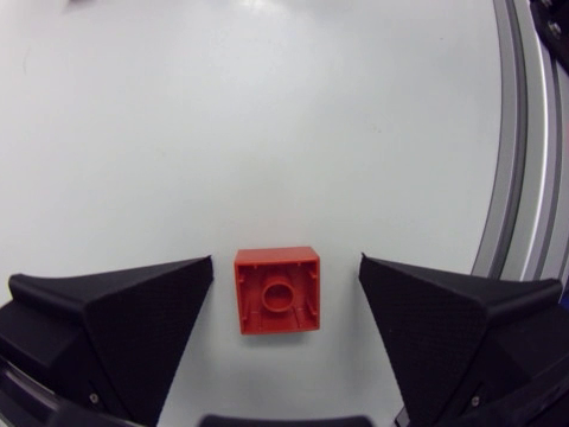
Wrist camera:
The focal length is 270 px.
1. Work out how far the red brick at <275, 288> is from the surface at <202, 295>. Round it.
0.03 metres
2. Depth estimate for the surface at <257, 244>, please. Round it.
0.12 metres
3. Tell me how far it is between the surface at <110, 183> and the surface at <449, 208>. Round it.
0.17 metres
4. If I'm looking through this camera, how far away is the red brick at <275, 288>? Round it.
0.10 metres
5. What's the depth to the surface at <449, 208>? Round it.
0.13 metres
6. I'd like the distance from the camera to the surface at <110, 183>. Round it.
0.11 metres
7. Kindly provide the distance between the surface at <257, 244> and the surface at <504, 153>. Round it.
0.15 metres
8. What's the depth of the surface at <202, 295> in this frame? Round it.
0.11 metres
